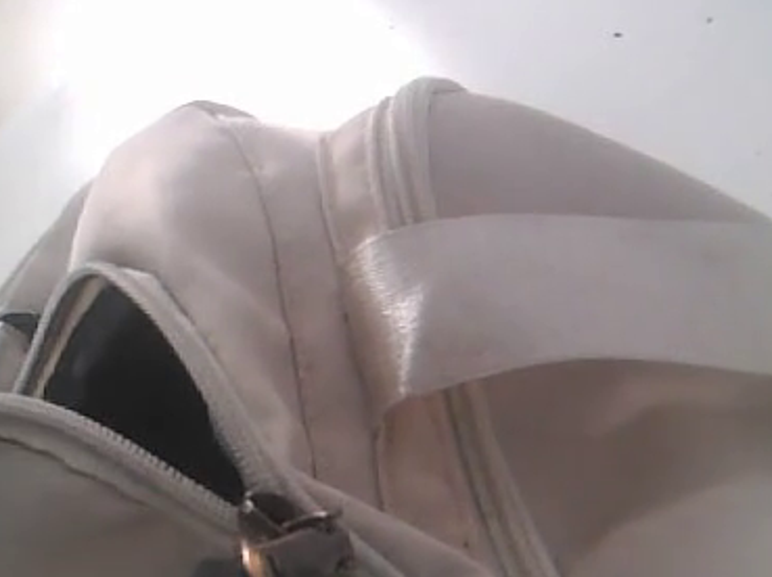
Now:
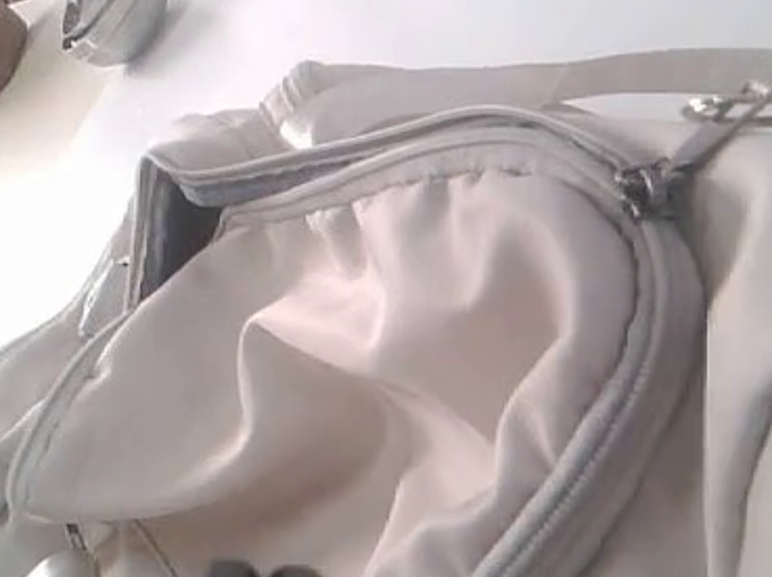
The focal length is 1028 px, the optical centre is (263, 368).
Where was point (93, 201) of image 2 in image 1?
[186, 13]
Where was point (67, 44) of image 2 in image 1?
out of view
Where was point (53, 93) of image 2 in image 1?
out of view
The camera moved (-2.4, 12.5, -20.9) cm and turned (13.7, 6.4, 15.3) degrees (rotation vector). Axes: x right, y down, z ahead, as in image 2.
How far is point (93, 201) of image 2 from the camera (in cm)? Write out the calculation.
Match in image 1: (186, 13)
Lens distortion: small
Corrected for the turn = (186, 13) rotated by (-13.7, -6.4, -15.3) degrees = (20, 312)
Shift in y = 312 - 201 = 111 px
Pixels from centre = 312 - 368 = -56 px
Depth = (focal length * move down - pixels from centre * move ahead) / shift = (1028 * 12.5 - (-56) * (-20.9)) / 111 = (12850 - 1170.4) / 111 = 11679.6 / 111 = 105.2 cm
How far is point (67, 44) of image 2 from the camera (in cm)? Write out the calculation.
Match in image 1: out of view, so can't triangulate
Depth by eye ~ 112.9 cm
